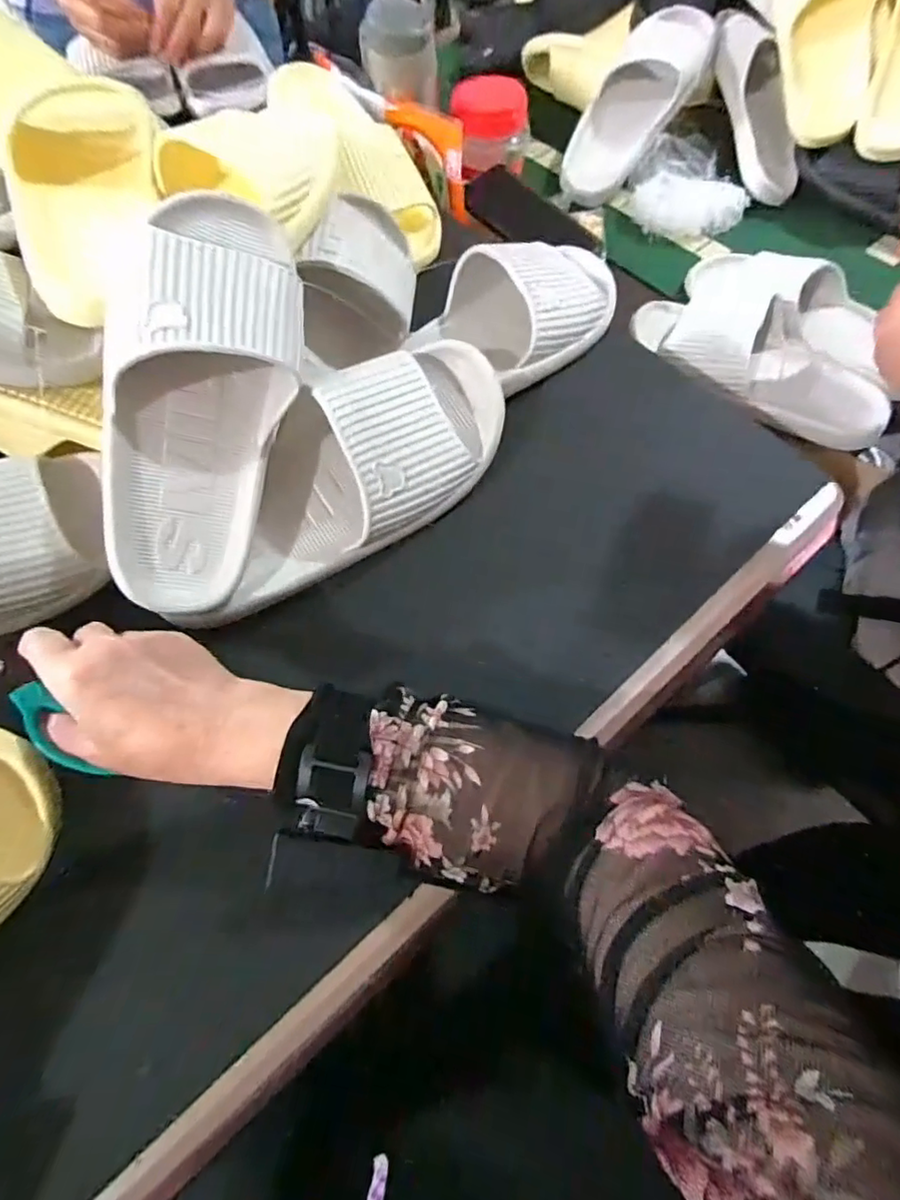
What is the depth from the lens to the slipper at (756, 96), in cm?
75.8
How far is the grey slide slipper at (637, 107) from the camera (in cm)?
75.2
